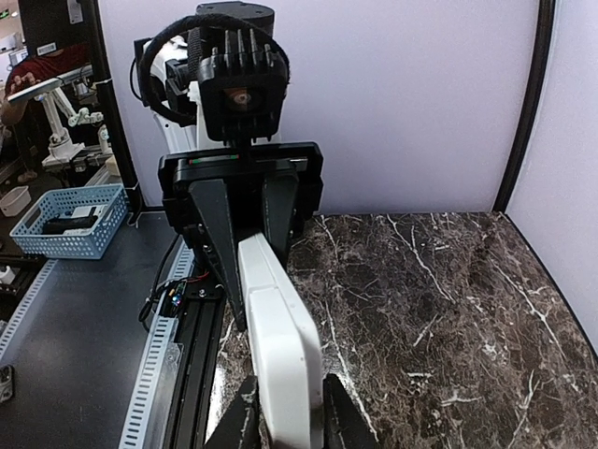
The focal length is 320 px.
camera range gap the surface at <105, 145> over the surface at <350, 139>	38.4 cm
the surface at <225, 309> z-depth	55.1 cm
depth to the surface at <451, 269>	60.4 cm
camera range to the surface at <58, 175>	120.1 cm
estimated 3D distance, the surface at <225, 309> to the surface at <100, 25>	65.4 cm
the surface at <391, 118> depth from viewpoint	67.3 cm
